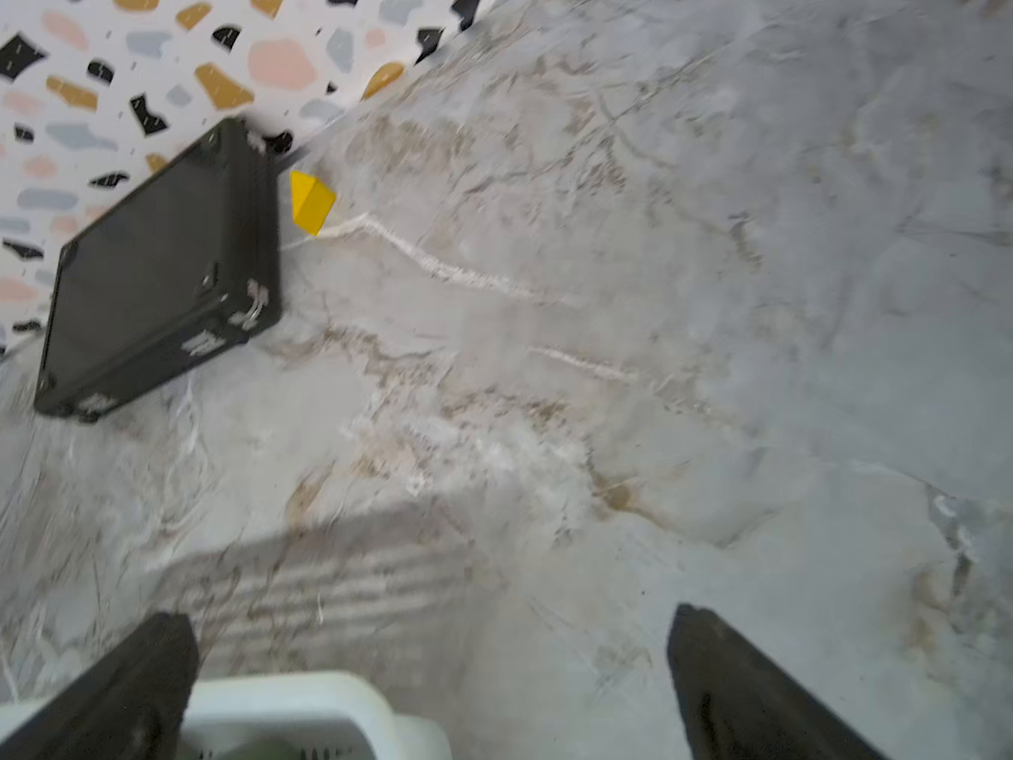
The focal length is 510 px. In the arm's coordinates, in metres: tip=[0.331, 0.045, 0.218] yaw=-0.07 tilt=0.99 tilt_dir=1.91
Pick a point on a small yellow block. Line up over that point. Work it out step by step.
Small yellow block: at (312, 197)
Spot straight below the gripper: (644, 605)
Error right in the picture ≈ -0.230 m
Error up in the picture ≈ 0.304 m
Picture right, in the arm's axes = (cos(yaw), sin(yaw)) = (cos(-0.07), sin(-0.07)) = (0.998, -0.070)
Picture up, in the arm's axes = (-sin(yaw), cos(yaw)) = (0.070, 0.998)
Move = error right * picture right + error up * picture up = -0.230 * (0.998, -0.070) + 0.304 * (0.070, 0.998) = (-0.208, 0.319) m
Goal = tip + move = (0.331, 0.045) + (-0.208, 0.319) = (0.123, 0.364) m
Distance to move = sqrt((-0.208)^2 + 0.319^2) = 0.381 m
Lined up to begin with (within 0.02 m)? 0.381 >= 0.02, so no
